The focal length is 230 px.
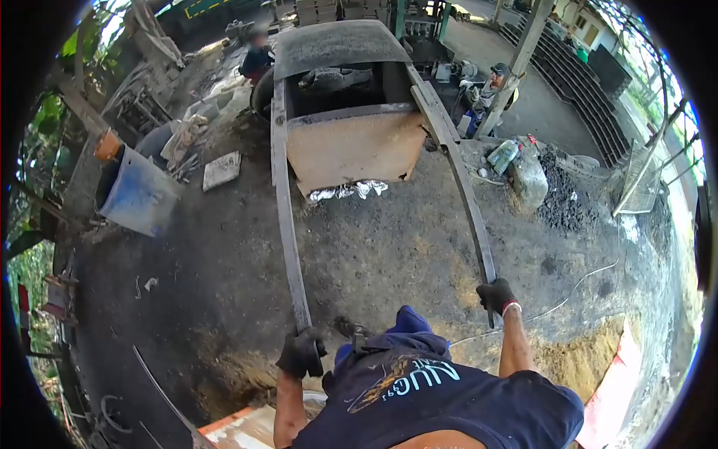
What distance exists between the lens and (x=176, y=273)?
140.6cm

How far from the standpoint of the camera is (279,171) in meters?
0.63

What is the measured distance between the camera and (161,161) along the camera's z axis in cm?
212.0

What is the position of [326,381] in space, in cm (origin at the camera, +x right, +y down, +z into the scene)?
(-8.8, 38.2, 52.5)

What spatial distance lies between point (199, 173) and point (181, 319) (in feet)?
4.27

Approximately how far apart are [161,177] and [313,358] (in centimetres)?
191.3

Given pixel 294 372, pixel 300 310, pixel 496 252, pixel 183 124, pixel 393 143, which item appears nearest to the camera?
pixel 294 372

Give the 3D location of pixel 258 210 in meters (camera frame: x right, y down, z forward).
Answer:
(-0.733, -0.199, 1.552)

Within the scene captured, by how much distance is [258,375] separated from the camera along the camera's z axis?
1254 mm

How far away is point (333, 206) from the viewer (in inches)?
60.01

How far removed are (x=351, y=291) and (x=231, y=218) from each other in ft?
3.38

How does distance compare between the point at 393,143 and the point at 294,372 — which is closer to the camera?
the point at 294,372

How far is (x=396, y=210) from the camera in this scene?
1.54 m

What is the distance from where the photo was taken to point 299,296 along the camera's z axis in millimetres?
538

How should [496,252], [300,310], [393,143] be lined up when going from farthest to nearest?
[496,252] > [393,143] > [300,310]

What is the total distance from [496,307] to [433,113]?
0.65 m

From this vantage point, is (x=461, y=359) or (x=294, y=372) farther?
(x=461, y=359)

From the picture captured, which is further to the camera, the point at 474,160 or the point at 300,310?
the point at 474,160

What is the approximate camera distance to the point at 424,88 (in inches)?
28.40

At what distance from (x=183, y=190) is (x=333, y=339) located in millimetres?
1809

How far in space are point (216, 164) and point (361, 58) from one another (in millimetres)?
1549

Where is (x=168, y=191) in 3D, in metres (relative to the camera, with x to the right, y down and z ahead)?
(-1.690, -0.414, 1.478)

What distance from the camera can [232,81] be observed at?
302.9 centimetres
